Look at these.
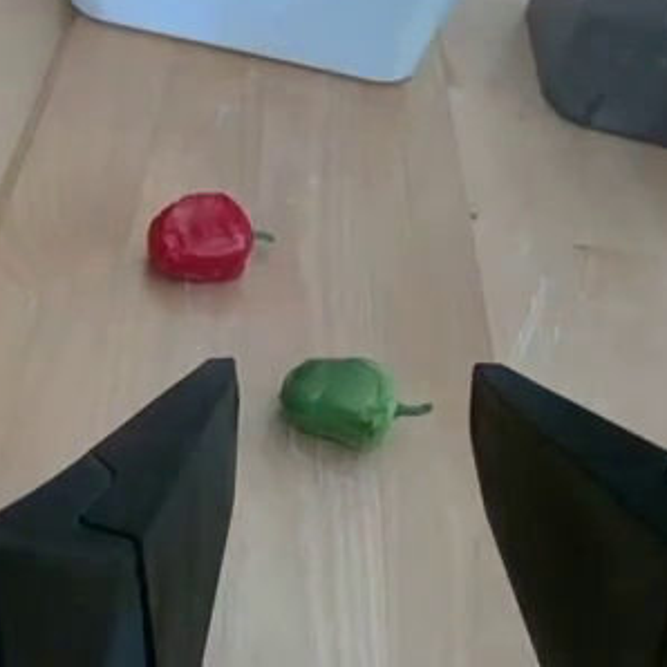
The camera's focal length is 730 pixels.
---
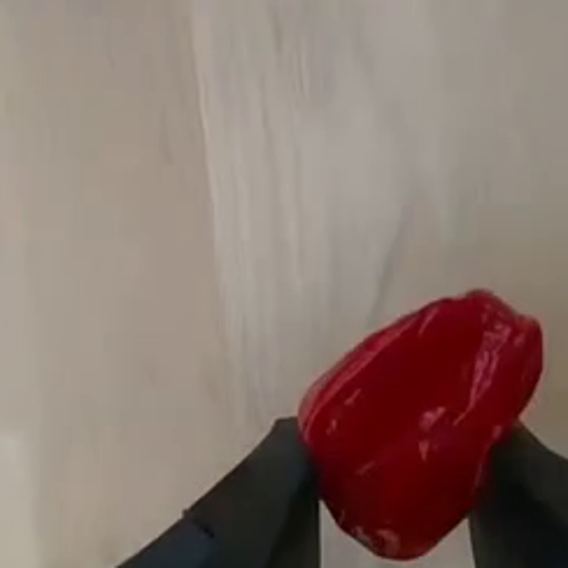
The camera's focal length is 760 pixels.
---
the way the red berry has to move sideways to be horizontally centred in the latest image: left.
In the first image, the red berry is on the left.
